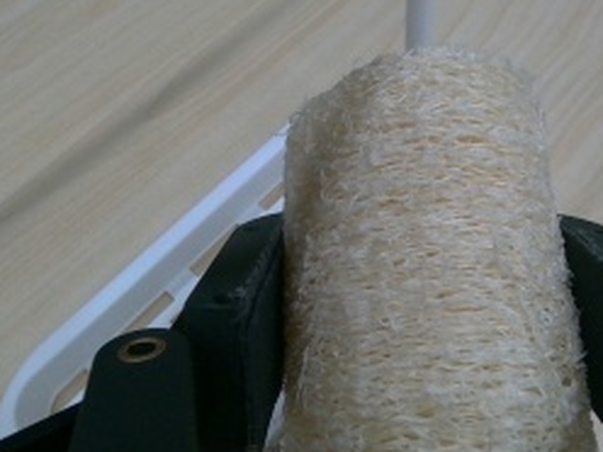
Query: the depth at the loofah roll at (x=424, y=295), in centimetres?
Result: 5.9 centimetres
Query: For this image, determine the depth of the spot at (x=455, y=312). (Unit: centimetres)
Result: 5.7 centimetres
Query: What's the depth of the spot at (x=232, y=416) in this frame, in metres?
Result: 0.072 metres
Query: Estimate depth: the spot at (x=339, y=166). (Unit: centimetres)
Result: 6.9 centimetres
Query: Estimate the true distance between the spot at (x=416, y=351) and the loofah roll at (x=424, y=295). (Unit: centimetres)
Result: 0.6 centimetres
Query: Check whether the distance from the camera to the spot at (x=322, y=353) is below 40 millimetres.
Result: no
